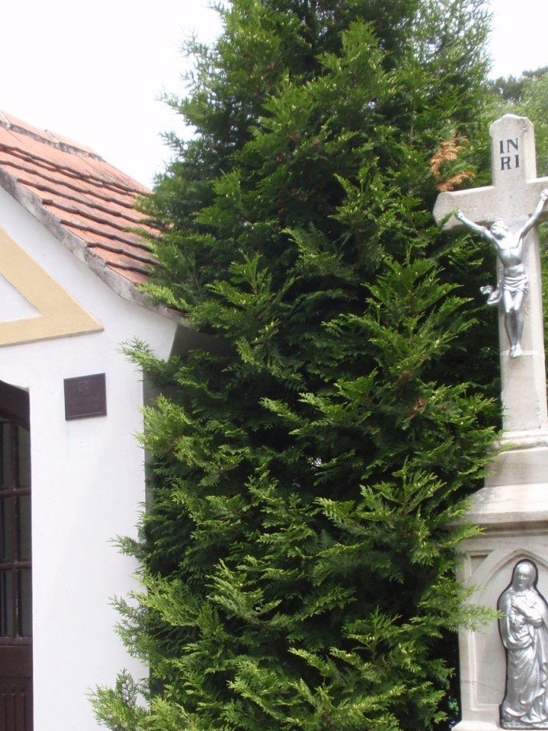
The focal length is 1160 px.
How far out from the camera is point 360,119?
16.4 feet

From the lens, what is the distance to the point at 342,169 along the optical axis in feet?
16.5

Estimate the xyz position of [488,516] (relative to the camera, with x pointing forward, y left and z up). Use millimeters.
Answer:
(4579, -841, -594)

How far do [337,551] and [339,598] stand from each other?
0.72ft

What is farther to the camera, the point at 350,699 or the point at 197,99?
the point at 197,99

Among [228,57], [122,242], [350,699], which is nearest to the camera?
[350,699]

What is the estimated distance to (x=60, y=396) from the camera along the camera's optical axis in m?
5.79

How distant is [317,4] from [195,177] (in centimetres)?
93

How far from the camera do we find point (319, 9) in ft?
17.8

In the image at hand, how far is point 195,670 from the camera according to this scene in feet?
15.5

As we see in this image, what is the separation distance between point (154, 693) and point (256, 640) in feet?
2.24

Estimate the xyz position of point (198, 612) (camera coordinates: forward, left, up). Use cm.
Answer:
(479, 31, -103)

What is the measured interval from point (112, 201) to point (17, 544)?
2.22m

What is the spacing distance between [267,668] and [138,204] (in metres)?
2.44

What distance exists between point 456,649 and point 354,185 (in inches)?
79.0

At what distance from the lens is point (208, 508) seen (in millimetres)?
4833

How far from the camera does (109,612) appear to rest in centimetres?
543

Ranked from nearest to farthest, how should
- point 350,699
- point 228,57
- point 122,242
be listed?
point 350,699 < point 228,57 < point 122,242

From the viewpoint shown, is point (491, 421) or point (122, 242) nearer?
point (491, 421)

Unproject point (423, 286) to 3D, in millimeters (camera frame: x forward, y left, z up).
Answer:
(4706, -592, 309)

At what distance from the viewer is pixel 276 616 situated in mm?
4620

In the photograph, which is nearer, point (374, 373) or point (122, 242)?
point (374, 373)

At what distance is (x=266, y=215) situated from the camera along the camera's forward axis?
202 inches
